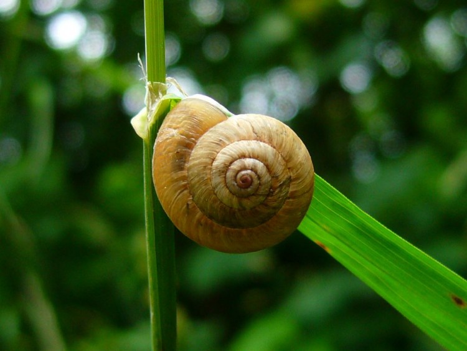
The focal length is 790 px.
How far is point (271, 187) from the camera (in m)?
0.077
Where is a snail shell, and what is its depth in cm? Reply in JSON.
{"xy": [231, 177], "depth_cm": 7.7}
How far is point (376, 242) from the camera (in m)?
0.075
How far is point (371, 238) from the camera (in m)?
0.075
